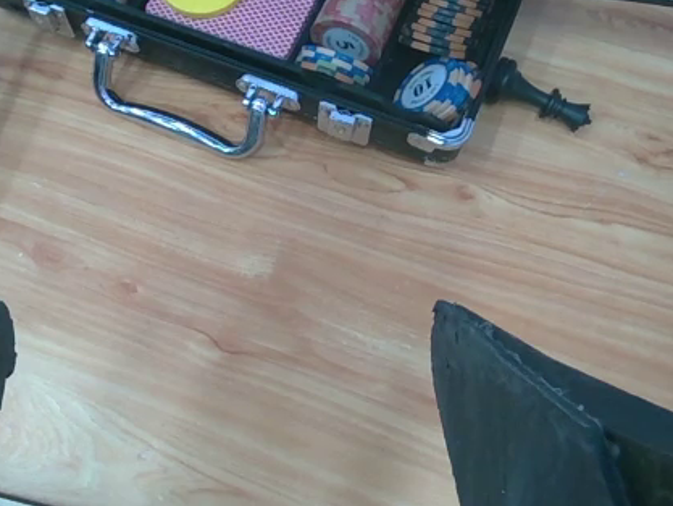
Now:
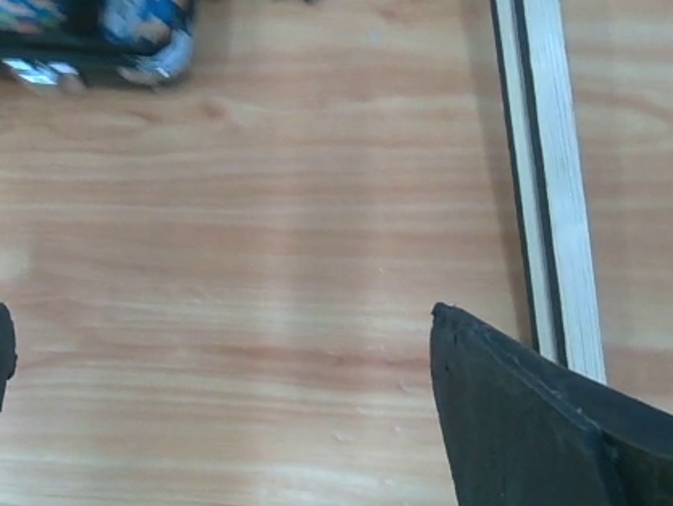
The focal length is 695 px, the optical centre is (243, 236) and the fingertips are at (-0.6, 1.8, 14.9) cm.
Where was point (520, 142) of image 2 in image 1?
out of view
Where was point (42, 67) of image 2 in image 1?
[345, 112]
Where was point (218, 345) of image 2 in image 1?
[416, 391]
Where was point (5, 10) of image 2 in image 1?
[330, 59]
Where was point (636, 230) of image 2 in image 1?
out of view
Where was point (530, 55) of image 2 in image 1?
out of view
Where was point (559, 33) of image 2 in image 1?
out of view
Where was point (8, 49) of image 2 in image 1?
[321, 92]
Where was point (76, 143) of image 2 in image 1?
[341, 185]
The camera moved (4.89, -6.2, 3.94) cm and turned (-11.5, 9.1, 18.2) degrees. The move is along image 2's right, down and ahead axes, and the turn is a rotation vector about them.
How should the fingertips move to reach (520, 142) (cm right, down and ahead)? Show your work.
Same point in image 1: out of view, so can't triangulate
Estimated depth: about 28.5 cm
Right of the camera = (x - centre x) * depth / focal length = (520 - 243) * 28.5 / 695 = 11.4 cm
Down from the camera = (y - centre y) * depth / focal length = (142 - 236) * 28.5 / 695 = -3.9 cm
Offset = (right, down, depth) - fingertips = (11.4, -3.9, 28.5) - (-0.6, 1.8, 14.9) = (12.0, -5.7, 13.6) cm
Between the fingers? no
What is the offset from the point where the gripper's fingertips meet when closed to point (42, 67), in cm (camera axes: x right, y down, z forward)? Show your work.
Same point in image 1: (345, 112)
Lens distortion: small
With the camera's turn undone = (345, 112) rotated by (11.5, -9.1, -18.2) degrees = (169, -46)
Disparity in x = 169 - 42 = 127 px
Pixels from centre = 169 - 243 = -74 px
Depth = (focal length * move right - pixels from centre * move ahead) / disparity = (695 * 4.89 - (-74) * 3.94) / 127 = (3398.55 - (-291.56)) / 127 = 3690.11 / 127 = 29.1 cm
Right of the camera = (x - centre x) * depth / focal length = (42 - 243) * 29.1 / 695 = -8.4 cm
Down from the camera = (y - centre y) * depth / focal length = (67 - 236) * 29.1 / 695 = -7.1 cm
Offset = (right, down, depth) - fingertips = (-8.4, -7.1, 29.1) - (-0.6, 1.8, 14.9) = (-7.8, -8.9, 14.2) cm
Between the fingers? no
